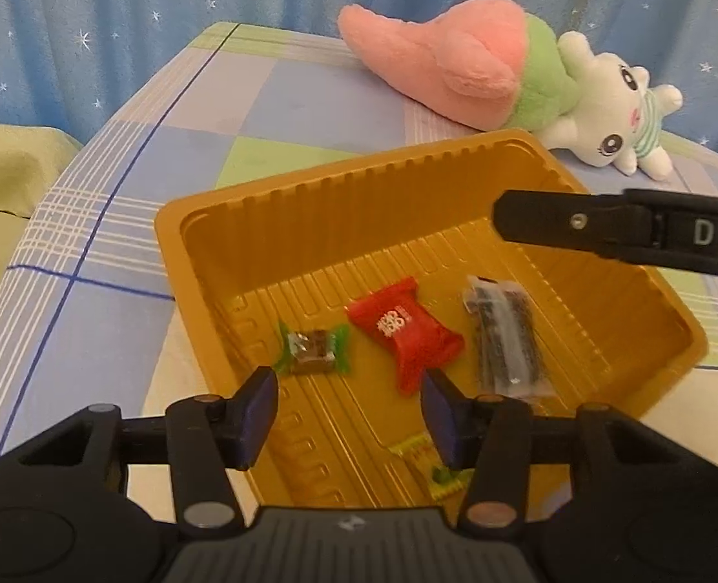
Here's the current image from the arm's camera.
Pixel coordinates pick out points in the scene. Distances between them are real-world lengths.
Query: From the spot at pixel (x=392, y=485), how far is the spot at pixel (x=367, y=467)?
Result: About 1.6 centimeters
Query: From the spot at pixel (x=83, y=331), how far is the spot at pixel (x=496, y=33)?
Result: About 40.6 centimeters
Query: From the spot at pixel (x=617, y=111), how far is the spot at pixel (x=279, y=445)?
Result: About 42.8 centimeters
Query: What's the distance from my viewpoint to the spot at pixel (x=392, y=485)?
Result: About 23.6 centimeters
Query: camera distance: the spot at pixel (x=496, y=33) less than the spot at pixel (x=367, y=467)?
Result: No
Query: Distance from camera to the spot at pixel (x=83, y=331): does it exceed 40 centimeters?
Result: No
